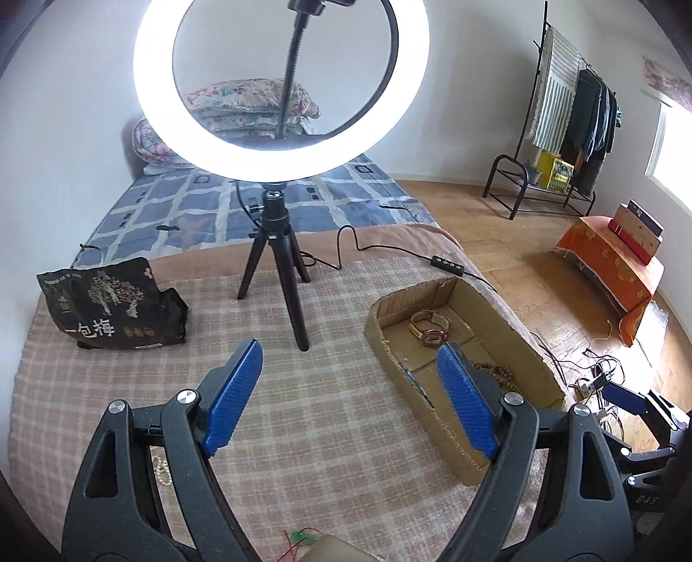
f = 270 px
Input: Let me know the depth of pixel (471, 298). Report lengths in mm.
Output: Somewhere near 372 millimeters.
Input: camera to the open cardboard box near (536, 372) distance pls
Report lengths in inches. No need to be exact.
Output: Roughly 11 inches.
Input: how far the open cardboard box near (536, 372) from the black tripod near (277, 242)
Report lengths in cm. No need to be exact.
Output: They're about 37 centimeters apart.
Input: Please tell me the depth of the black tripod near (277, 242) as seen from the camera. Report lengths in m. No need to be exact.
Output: 0.29 meters or so.
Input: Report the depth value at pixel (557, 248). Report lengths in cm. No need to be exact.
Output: Approximately 125 centimeters.
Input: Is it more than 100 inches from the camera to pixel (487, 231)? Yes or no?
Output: no
